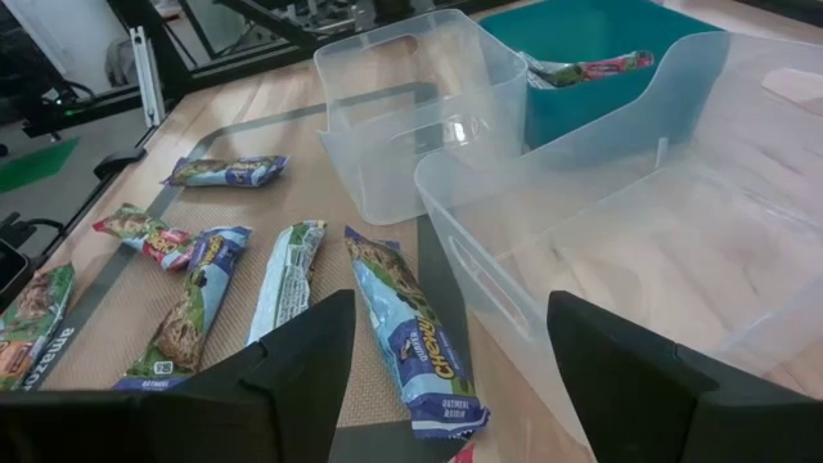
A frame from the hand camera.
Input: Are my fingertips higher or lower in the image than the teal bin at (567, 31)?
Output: lower
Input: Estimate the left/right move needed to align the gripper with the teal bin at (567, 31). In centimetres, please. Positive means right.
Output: 14.0
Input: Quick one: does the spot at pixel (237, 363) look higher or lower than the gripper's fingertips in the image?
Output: lower
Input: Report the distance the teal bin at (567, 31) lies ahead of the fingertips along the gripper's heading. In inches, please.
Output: 13.9
